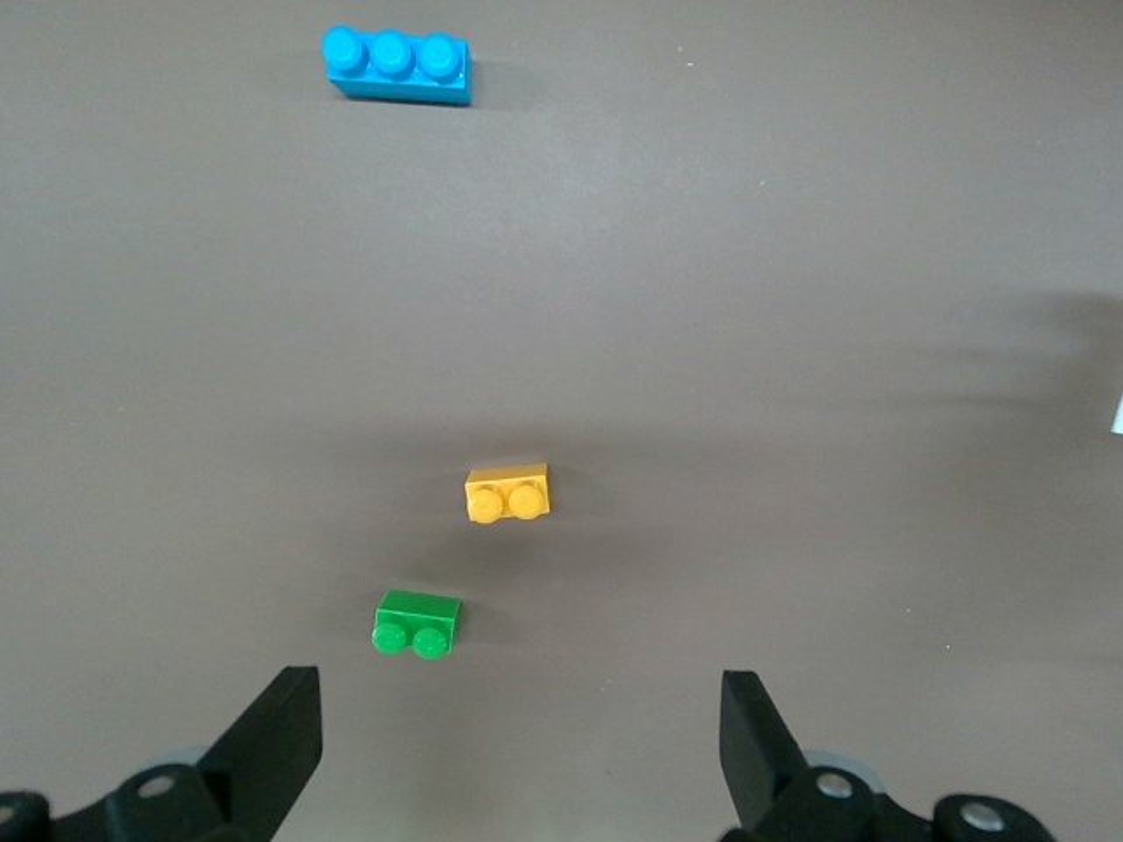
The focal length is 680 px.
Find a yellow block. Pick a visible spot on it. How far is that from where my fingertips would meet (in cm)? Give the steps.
Where the fingertips would meet: at (524, 685), depth ≈ 16.4 cm
Yellow block: at (500, 492), depth ≈ 51.1 cm
Ahead = object depth - fingertip depth = 51.1 - 16.4 = 34.7 cm
Right of the fingertips ≈ -3.9 cm
Down from the fingertips ≈ -1.5 cm
Total distance = √(ahead² + right² + down²) = √(34.7² + (-3.9)² + (-1.5)²) = 35.0 cm
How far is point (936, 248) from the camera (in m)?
0.53
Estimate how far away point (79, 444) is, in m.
0.54
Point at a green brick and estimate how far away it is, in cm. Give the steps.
Pixel: (418, 621)
Opposite edges: (374, 619), (454, 630)
Size in the image = √((454 - 374)² + (630 - 619)²) = 81 px
True size ≈ 6.3 cm
Distance = focal length × true size / size in the image = 680 × 6.3 / 81 = 52.9 cm
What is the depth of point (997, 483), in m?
0.57
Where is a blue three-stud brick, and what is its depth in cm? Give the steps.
Pixel: (372, 65)
Opposite edges: (325, 60), (470, 70)
Size in the image = √((470 - 325)² + (70 - 60)²) = 145 px
True size ≈ 9.5 cm
Distance = focal length × true size / size in the image = 680 × 9.5 / 145 = 44.6 cm
